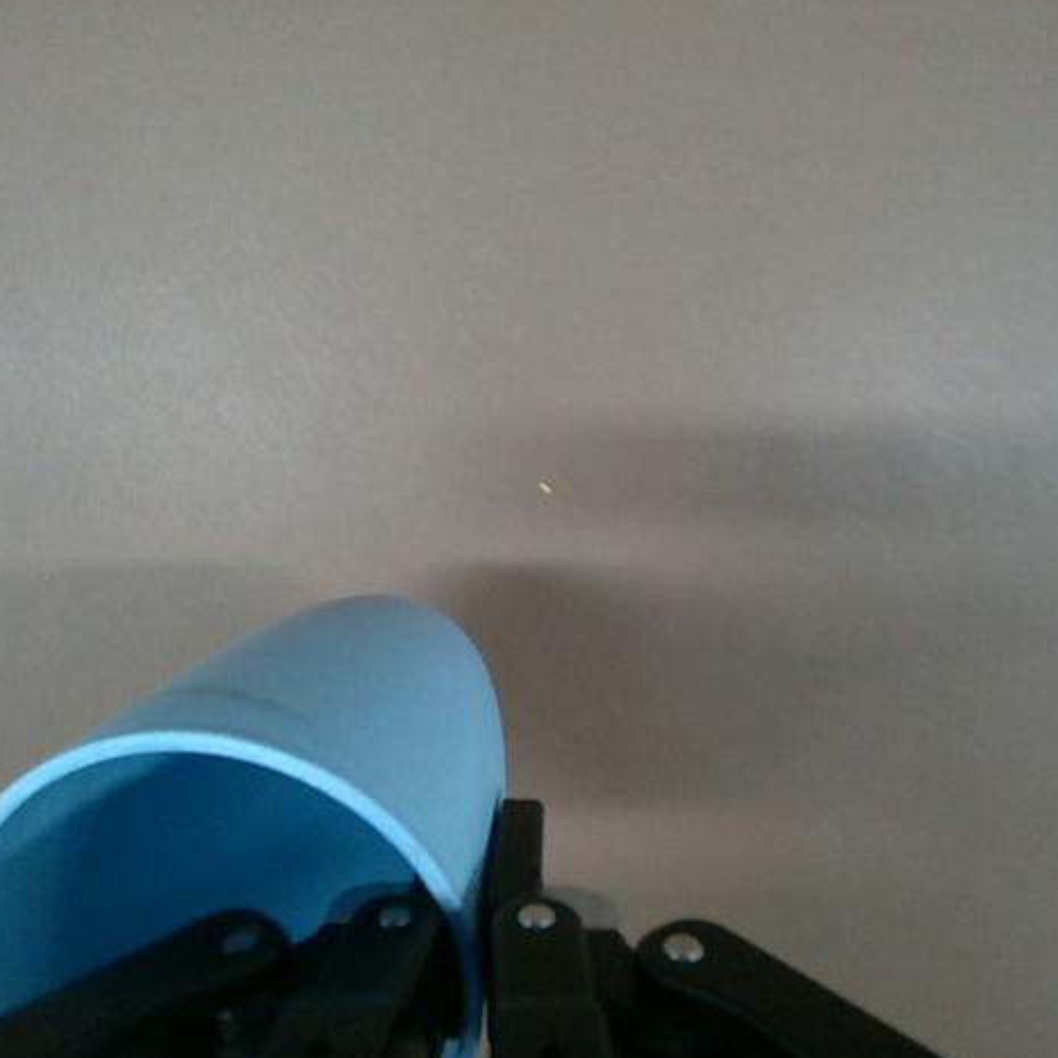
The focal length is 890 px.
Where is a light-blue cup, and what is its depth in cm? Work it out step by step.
Pixel: (312, 765)
Edges: (2, 793), (486, 849)
Apparent size = sqrt((486 - 2)**2 + (849 - 793)**2) = 487 px
Physical size ~ 6.7 cm
Depth = focal length * physical size / apparent size = 890 * 6.7 / 487 = 12.2 cm
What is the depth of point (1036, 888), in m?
0.331
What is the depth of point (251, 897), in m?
0.177
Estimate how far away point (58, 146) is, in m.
0.273
